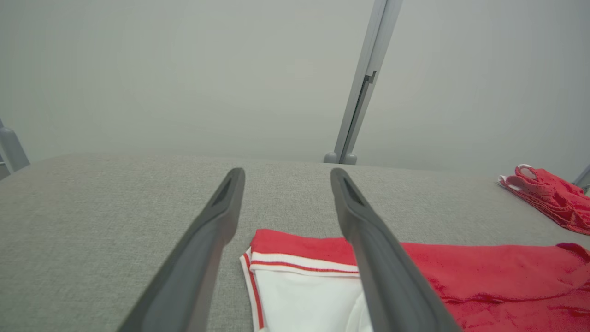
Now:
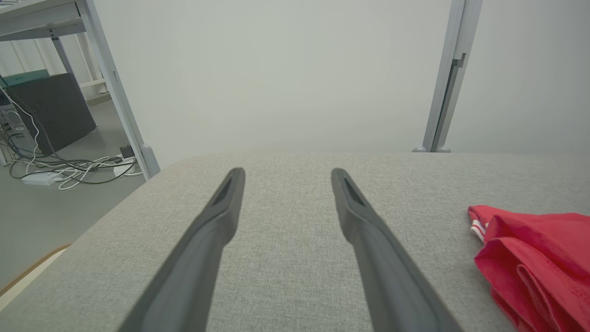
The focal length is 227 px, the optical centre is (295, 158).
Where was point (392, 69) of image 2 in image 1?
[312, 76]
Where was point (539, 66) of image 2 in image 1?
[431, 91]
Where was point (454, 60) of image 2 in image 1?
[366, 76]
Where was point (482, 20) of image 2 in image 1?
[391, 43]
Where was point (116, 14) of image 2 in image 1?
out of view
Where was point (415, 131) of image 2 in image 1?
[329, 138]
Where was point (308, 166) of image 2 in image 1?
[210, 177]
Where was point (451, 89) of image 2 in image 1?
[362, 102]
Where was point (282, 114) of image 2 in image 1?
[194, 107]
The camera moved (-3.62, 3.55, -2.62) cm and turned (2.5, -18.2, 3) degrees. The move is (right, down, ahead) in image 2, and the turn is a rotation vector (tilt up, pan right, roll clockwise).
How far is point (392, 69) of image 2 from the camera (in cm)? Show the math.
In image 1: (312, 76)
Lens distortion: small
Without the rotation = (312, 76) rotated by (-2.5, 18.2, -3) degrees = (384, 79)
Disparity in y = 79 - 69 = 10 px
Pixels from centre = 79 - 158 = -79 px
Depth = (focal length * move down - pixels from centre * move ahead) / disparity = (227 * 3.55 - (-79) * (-2.62)) / 10 = (805.85 - 206.98) / 10 = 598.87 / 10 = 59.9 cm
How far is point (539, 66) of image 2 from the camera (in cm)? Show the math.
In image 1: (431, 91)
Lens distortion: too large to triangulate
Depth ~ 54.9 cm
